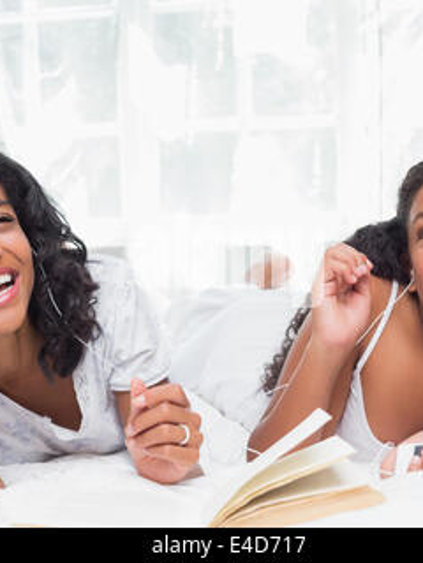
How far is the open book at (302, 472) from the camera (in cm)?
80.2
